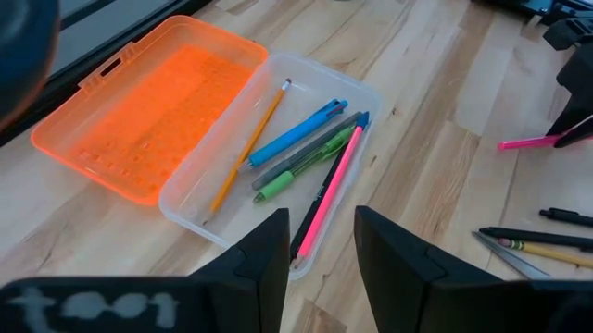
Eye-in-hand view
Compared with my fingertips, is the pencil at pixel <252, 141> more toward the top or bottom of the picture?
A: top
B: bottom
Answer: A
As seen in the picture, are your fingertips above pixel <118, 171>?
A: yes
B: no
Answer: B
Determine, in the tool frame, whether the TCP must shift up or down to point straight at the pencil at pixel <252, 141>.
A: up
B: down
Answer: B
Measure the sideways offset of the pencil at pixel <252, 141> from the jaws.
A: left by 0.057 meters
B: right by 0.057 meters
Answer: A
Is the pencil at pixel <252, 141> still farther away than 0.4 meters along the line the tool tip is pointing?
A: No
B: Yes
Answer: A
